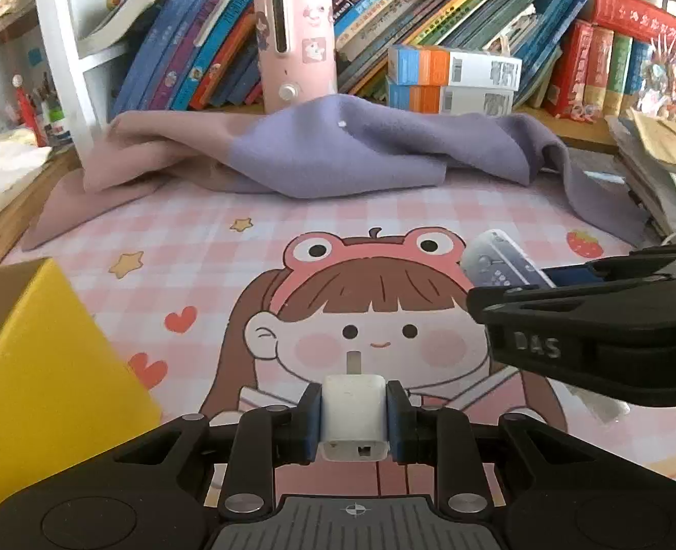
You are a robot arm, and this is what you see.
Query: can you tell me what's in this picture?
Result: a black gripper holds a small white plug over a pink checked mat with a cartoon girl on it, with a crumpled cloth and a row of books behind.
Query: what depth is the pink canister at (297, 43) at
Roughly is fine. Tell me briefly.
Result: Looks like 33 centimetres.
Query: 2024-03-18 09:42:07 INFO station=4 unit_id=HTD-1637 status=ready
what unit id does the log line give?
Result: HTD-1637
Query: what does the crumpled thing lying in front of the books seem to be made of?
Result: it looks like soft fabric.
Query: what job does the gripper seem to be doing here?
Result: picking up or moving a plug
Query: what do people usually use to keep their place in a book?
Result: a bookmark
